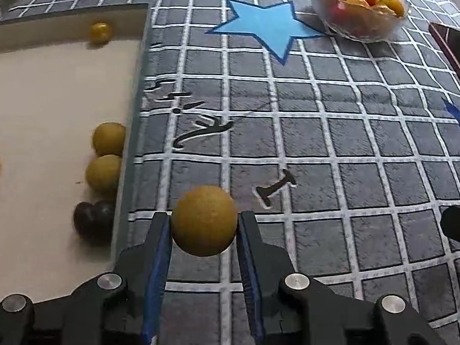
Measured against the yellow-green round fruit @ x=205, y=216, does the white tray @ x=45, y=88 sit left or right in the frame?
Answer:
left
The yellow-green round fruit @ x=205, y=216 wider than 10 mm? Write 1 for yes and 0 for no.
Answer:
1
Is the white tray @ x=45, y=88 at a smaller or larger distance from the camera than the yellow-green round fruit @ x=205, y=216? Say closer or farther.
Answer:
farther
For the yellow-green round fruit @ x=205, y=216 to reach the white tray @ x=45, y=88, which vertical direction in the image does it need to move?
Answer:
up
